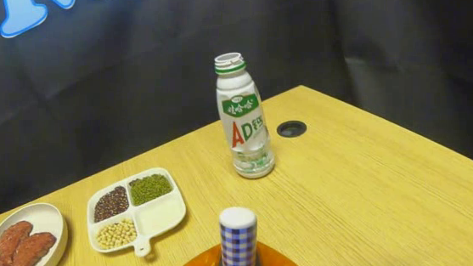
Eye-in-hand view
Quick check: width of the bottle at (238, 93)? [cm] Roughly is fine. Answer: 5 cm
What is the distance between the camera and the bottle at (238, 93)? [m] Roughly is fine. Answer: 0.32 m
